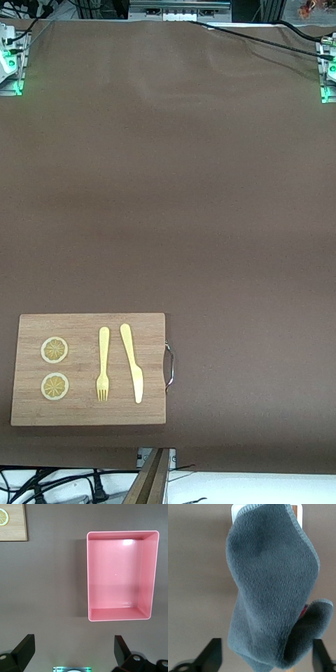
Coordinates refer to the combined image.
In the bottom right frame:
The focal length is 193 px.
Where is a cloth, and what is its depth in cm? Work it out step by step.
Pixel: (268, 580)
Edge pixels: (244, 506), (293, 665)
Span in the image = sqrt((293 - 244)^2 + (665 - 506)^2) = 166 px
True span: about 13.9 cm
Depth = focal length * true span / span in the image = 193 * 13.9 / 166 = 16.2 cm
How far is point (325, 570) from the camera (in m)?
0.335
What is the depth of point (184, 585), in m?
0.324
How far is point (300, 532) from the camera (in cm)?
18.1
